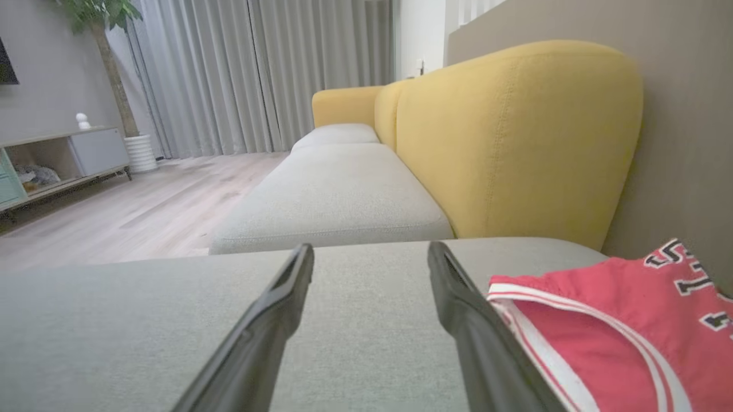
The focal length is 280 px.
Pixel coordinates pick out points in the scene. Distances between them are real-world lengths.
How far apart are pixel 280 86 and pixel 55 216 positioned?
243.9 centimetres

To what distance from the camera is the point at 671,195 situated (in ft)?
1.586

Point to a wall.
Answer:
(687,115)

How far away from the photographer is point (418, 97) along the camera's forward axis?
1.024 metres

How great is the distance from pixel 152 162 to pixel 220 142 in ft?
2.717

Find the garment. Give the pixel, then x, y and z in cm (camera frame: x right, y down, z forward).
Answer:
(618, 326), at (17.8, 6.9, 19.4)

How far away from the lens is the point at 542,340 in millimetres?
222

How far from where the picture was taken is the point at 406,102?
4.089 ft

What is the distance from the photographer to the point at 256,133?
3483 mm

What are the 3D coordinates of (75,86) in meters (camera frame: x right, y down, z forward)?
(-2.547, -1.247, 2.326)

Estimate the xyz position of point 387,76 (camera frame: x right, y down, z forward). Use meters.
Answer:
(0.242, -1.835, 3.372)

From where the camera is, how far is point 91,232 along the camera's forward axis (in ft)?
4.989

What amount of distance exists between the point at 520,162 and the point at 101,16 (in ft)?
11.972

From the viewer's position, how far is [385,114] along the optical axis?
178.3 centimetres

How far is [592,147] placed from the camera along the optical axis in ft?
1.636

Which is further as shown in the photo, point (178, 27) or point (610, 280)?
point (178, 27)

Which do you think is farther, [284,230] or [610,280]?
[284,230]

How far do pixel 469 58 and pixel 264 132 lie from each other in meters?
2.837

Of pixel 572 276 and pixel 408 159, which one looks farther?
pixel 408 159
